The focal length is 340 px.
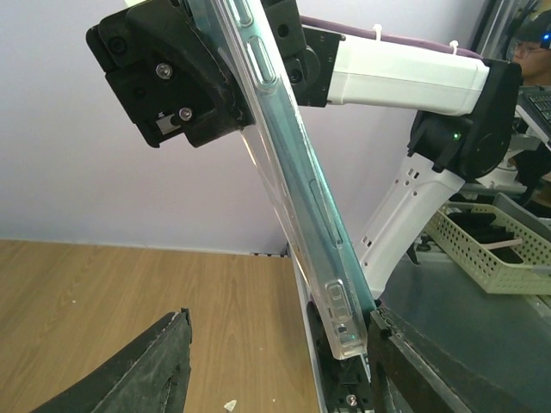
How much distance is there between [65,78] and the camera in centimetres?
59.5

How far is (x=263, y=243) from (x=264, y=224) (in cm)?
5.5

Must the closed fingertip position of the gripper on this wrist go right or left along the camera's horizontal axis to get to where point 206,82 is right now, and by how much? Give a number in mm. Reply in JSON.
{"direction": "left", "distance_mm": 24}

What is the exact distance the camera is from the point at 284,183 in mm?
87

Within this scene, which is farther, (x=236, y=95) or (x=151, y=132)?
(x=151, y=132)

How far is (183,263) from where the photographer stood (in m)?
0.687

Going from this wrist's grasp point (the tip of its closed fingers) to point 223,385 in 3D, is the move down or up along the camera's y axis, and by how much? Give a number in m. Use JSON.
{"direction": "down", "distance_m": 0.212}

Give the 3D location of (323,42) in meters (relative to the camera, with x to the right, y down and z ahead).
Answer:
(0.037, -0.128, 0.256)

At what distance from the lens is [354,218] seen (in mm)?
788

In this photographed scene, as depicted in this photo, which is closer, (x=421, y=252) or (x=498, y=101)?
(x=498, y=101)

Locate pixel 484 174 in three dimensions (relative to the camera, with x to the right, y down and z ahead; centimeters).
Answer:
(24.1, -4.1, 38.5)

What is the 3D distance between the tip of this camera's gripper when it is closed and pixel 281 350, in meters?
0.479

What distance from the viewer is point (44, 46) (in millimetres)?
568

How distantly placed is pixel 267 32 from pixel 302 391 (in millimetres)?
503

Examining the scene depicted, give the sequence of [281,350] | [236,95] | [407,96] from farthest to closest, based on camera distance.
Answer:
[281,350] > [407,96] > [236,95]

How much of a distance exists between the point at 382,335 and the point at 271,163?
5.1cm

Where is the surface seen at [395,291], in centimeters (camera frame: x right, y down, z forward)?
(24.9, 16.7, 69.2)

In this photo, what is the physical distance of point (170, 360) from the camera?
8.2cm

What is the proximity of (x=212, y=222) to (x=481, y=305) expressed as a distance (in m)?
0.596

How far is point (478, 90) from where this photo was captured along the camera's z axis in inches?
13.32

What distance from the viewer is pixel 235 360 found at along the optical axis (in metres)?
0.510

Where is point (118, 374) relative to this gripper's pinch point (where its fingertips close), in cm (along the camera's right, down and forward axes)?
(-2.9, -0.4, -3.4)

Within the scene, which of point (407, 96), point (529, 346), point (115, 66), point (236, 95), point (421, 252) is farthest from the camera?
point (421, 252)

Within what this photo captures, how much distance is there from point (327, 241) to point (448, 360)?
0.037m

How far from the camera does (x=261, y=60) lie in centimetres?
8.0

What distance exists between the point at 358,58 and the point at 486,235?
746 millimetres

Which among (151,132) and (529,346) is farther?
(529,346)
